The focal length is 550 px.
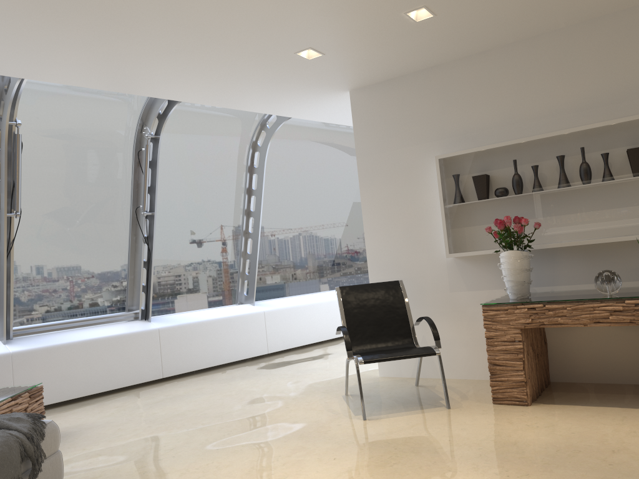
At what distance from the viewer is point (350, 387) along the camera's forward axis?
5190 millimetres

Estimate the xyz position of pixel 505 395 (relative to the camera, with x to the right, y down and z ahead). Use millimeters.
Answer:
(1372, 1152, 4077)

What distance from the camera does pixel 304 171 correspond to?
822 centimetres

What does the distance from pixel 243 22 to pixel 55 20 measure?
1208 mm

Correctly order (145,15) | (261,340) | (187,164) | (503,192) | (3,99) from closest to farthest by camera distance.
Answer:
(145,15), (503,192), (3,99), (187,164), (261,340)

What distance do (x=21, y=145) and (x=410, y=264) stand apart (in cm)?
389

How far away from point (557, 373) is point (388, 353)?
1.53 metres

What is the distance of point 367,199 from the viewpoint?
556 centimetres

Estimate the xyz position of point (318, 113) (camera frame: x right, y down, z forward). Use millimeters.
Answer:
(-11, -1450, 6349)

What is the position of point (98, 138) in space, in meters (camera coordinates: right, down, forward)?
(-2.42, -1.11, 6.04)

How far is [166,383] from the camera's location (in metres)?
6.29

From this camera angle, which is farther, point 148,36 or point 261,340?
point 261,340

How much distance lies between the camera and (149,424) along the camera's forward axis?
4.56 meters

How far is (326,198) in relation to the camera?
8623 millimetres

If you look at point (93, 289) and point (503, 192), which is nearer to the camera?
point (503, 192)

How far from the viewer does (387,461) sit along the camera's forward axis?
3.19m

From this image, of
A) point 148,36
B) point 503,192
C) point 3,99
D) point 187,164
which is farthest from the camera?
point 187,164

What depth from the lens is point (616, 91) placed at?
433 centimetres

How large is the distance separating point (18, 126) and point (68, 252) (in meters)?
1.47

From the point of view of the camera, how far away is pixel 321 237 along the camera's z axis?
8.71 meters

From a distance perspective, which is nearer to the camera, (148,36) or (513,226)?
(148,36)

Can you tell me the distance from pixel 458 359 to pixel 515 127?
212cm

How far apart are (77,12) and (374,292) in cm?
315
